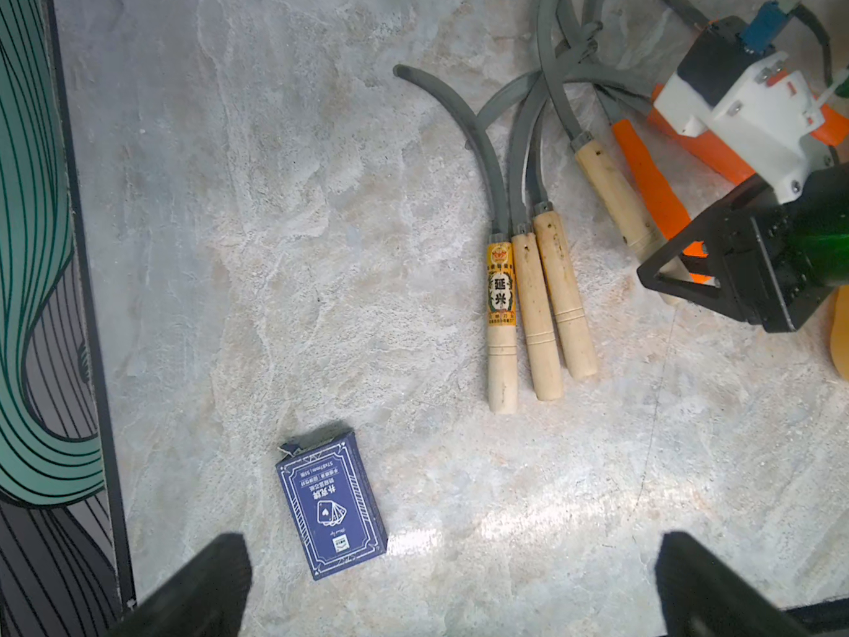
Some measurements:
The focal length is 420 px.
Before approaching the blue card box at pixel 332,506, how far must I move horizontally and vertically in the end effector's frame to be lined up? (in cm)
left by 9.3 centimetres / down by 18.6 centimetres
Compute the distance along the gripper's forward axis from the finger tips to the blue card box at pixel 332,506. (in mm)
about 164 millimetres
